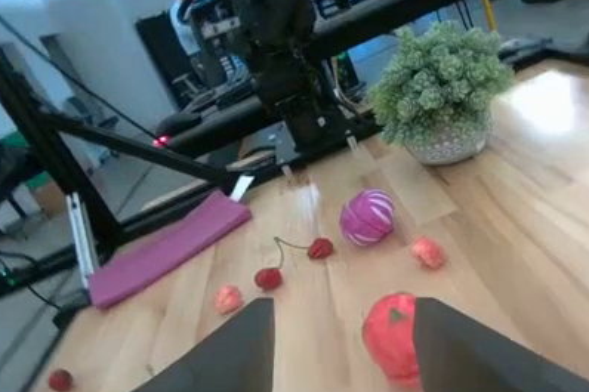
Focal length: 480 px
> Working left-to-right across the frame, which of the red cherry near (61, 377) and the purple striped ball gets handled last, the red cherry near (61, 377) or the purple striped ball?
the purple striped ball
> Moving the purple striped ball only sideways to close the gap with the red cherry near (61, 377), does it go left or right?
left
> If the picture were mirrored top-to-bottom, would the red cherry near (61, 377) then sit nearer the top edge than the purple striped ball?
yes
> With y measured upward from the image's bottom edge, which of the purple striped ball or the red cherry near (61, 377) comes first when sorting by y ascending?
the red cherry
